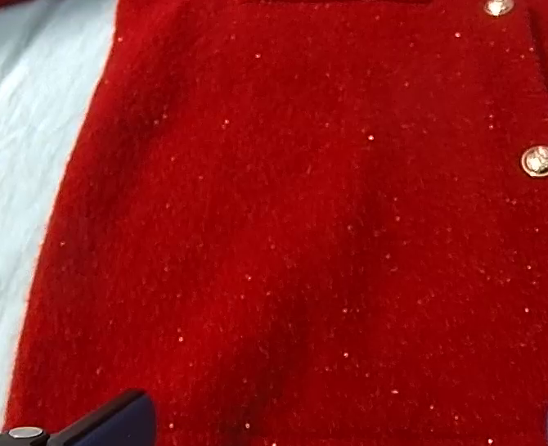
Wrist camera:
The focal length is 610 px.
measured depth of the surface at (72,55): 33.3 cm
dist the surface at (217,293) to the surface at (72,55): 17.9 cm
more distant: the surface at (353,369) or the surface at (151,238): the surface at (151,238)
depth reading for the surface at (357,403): 21.4 cm
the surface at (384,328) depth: 22.9 cm
